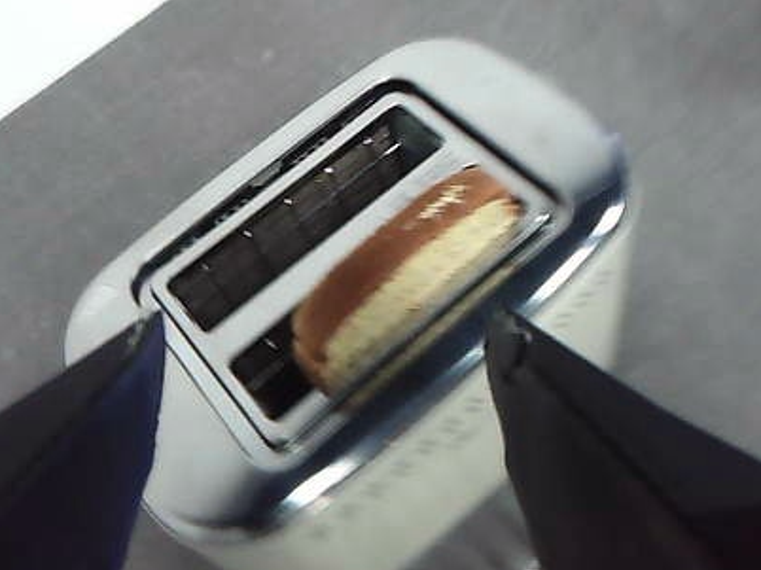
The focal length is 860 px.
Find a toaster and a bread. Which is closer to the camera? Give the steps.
Toaster: pixel (362, 498), depth ≈ 34.6 cm
Bread: pixel (400, 271), depth ≈ 31.4 cm
Comparison: 31.4 < 34.6
Closer: bread
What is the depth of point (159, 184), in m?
0.662
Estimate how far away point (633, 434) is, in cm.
9.0
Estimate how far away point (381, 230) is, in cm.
31.3
